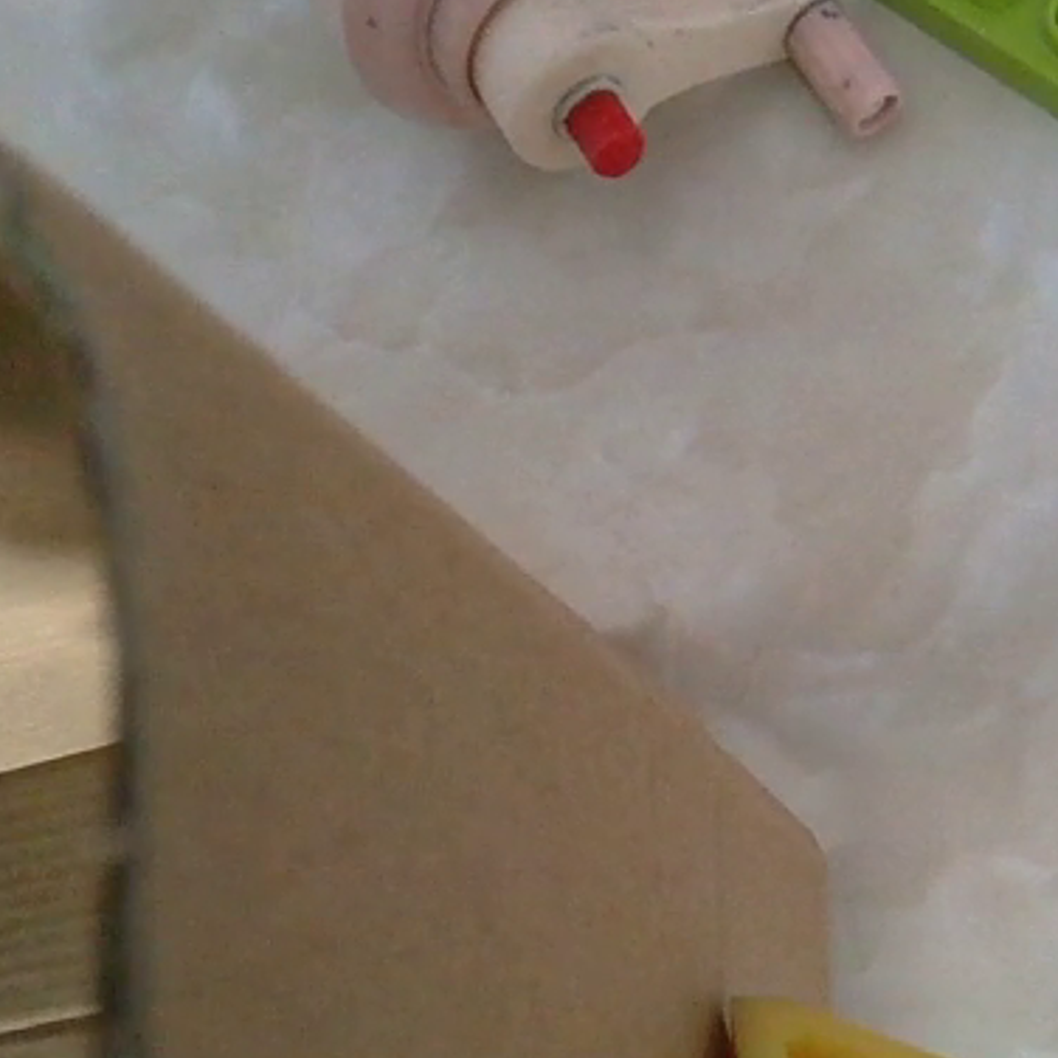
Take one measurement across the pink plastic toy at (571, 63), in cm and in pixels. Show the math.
True size ≈ 8.1 cm
Edge pixels: (355, 63), (879, 63)
Size in pixels = 879 − 355 = 524 px
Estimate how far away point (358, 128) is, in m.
0.209
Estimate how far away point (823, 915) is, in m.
0.165
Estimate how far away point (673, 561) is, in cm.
18.6
